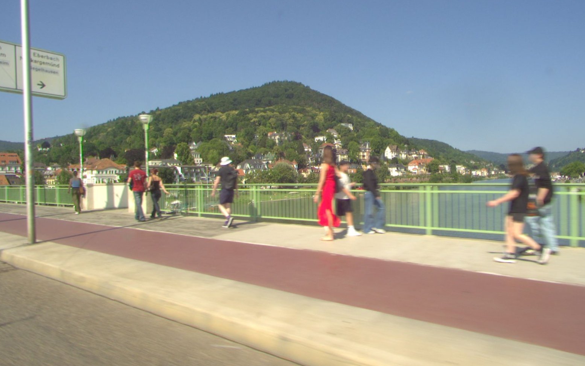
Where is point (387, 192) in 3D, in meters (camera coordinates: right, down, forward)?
(2.14, 0.21, 8.18)

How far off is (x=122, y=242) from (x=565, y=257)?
27.2 ft

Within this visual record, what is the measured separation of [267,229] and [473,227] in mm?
4728

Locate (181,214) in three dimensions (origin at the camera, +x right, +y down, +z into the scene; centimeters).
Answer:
(-387, 105, 1318)

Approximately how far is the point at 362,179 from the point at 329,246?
176cm

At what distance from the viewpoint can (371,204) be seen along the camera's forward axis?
8.00m

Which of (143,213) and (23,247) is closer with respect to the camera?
(23,247)

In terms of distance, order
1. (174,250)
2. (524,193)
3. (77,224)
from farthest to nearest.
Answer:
(77,224), (174,250), (524,193)

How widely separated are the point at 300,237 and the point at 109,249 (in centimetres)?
374

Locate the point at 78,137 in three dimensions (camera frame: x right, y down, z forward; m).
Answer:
(-9.60, -1.98, 17.25)

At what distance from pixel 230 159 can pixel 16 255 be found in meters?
4.73

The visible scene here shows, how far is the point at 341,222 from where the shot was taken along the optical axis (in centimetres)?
737

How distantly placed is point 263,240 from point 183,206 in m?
6.09

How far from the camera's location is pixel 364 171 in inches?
315

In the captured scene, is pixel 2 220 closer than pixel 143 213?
No

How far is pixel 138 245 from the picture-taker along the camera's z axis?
7.61 m

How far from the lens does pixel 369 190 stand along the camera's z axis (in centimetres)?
784

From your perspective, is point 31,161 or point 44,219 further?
point 44,219

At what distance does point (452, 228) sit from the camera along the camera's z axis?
7289 millimetres

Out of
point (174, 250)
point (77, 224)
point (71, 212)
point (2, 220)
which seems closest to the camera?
point (174, 250)

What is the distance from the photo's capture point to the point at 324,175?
726 cm

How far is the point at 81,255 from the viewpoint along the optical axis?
6.93 meters

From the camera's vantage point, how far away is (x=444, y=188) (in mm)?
7508
